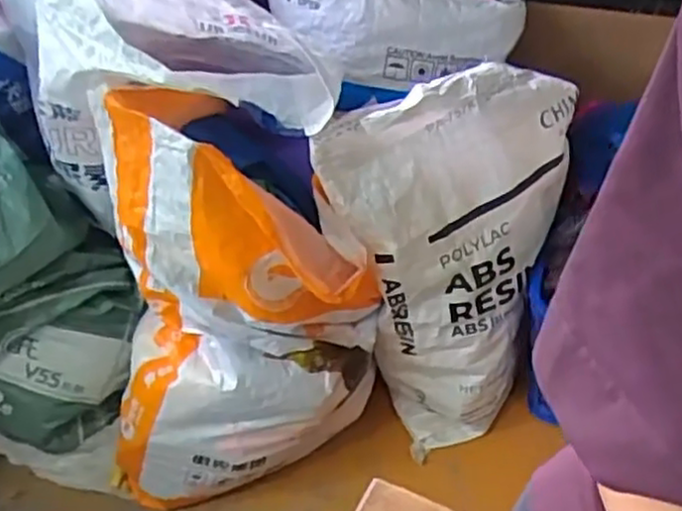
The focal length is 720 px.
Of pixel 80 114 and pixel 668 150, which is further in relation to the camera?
pixel 80 114

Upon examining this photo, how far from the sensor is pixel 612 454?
0.273 metres

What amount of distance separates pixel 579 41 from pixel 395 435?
0.756 meters

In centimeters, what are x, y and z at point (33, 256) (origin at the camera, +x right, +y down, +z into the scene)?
(-46.9, 0.0, 116.0)

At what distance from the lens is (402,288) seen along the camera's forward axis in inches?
39.71

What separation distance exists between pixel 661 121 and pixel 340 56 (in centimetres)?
95.1

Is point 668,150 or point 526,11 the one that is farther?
point 526,11

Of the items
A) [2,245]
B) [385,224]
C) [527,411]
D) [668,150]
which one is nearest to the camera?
[668,150]

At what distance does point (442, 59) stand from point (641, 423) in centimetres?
94.0

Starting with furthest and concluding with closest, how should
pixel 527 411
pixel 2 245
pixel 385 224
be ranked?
1. pixel 527 411
2. pixel 2 245
3. pixel 385 224

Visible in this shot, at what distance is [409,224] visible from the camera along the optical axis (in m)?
0.960

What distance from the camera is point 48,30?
35.51 inches

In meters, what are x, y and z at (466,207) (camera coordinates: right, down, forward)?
(0.175, -0.067, 0.988)

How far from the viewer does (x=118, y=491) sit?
1235 millimetres

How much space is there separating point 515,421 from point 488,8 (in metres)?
0.698

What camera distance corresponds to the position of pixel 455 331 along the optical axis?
1.083 meters

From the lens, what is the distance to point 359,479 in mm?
1225

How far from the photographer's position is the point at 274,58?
3.814ft

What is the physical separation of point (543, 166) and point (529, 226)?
0.092 meters

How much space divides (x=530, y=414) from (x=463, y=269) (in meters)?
0.344

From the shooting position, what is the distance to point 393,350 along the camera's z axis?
3.787 feet

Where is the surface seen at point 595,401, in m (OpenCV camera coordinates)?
(0.102, 0.058, 0.282)

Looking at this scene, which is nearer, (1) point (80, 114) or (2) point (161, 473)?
(1) point (80, 114)
